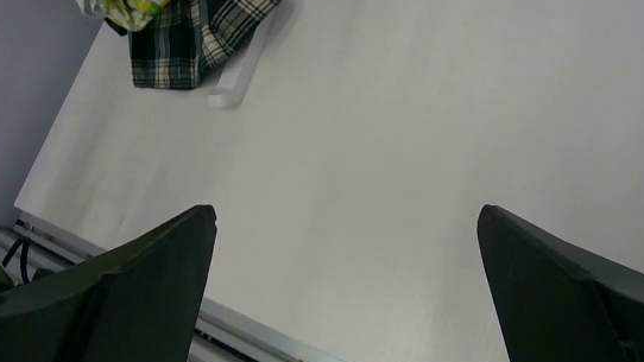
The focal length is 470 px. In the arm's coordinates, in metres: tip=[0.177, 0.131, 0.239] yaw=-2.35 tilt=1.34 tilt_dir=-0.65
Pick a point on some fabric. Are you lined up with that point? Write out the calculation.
Fabric: at (225, 0)
Spot straight below the gripper: (507, 300)
Gap right in the picture ≈ -0.240 m
Gap up in the picture ≈ 0.328 m
Picture right, in the arm's axes = (cos(yaw), sin(yaw)) = (cos(-2.35), sin(-2.35)) = (-0.703, -0.711)
Picture up, in the arm's axes = (-sin(yaw), cos(yaw)) = (0.711, -0.703)
Move = gap right × picture right + gap up × picture up = -0.240 × (-0.703, -0.711) + 0.328 × (0.711, -0.703) = (0.402, -0.060) m
Target = tip + move = (0.177, 0.131) + (0.402, -0.060) = (0.579, 0.071) m
Distance to move = √(0.402² + (-0.060)²) = 0.406 m
Lined up (within 0.02 m)? 0.406 ≥ 0.02, so no
